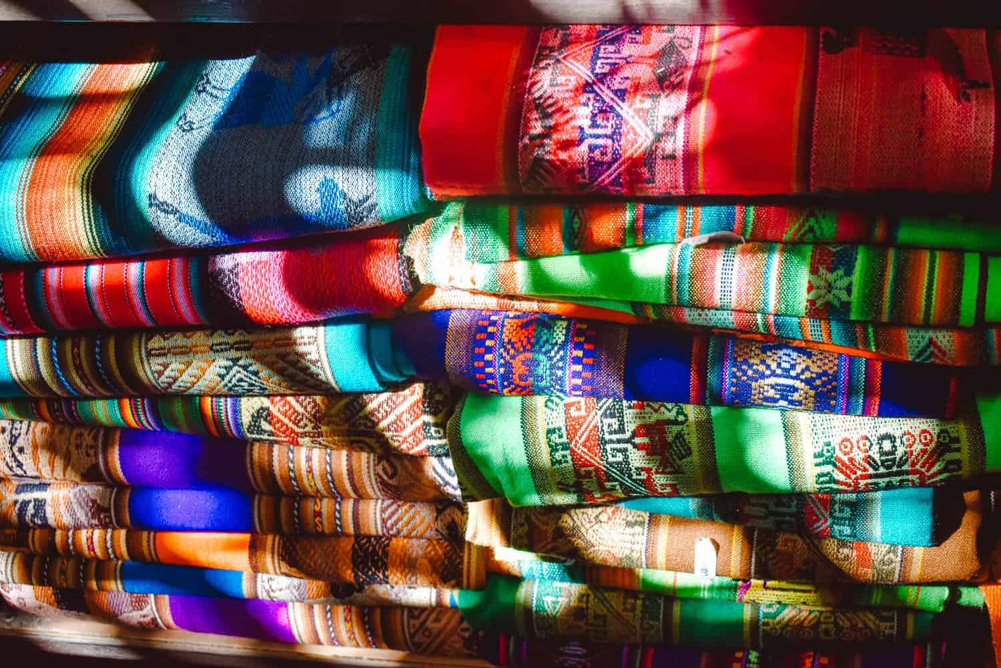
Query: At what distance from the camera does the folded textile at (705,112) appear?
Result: I'd estimate 80.3 cm.
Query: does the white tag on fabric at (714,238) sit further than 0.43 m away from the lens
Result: Yes
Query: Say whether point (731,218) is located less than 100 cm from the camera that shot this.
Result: Yes
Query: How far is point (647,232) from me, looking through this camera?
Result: Maybe 87.6 cm.
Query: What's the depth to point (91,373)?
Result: The depth is 105.2 cm.
